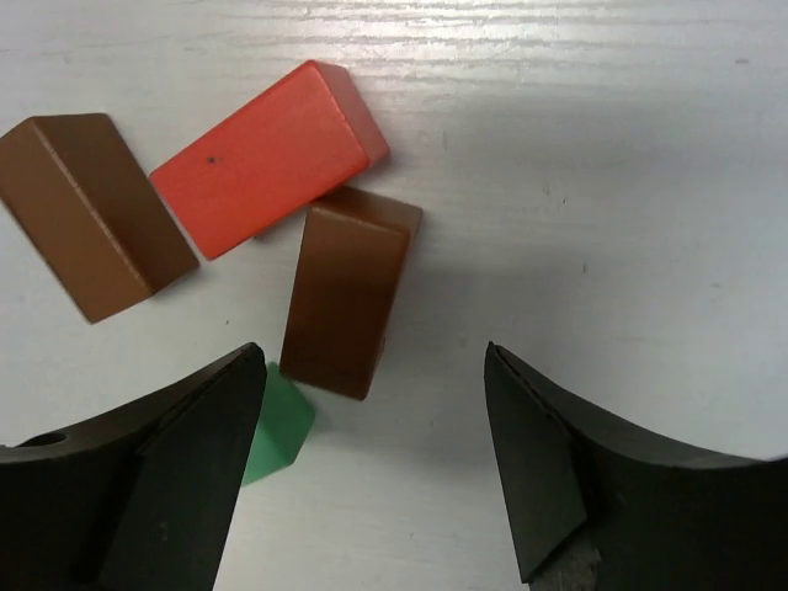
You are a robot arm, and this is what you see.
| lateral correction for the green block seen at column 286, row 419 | left by 0.034 m |
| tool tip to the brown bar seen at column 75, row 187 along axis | 0.031 m |
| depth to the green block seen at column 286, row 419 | 0.178 m |
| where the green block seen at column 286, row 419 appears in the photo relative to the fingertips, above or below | below |
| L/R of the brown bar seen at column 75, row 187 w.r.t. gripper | left |
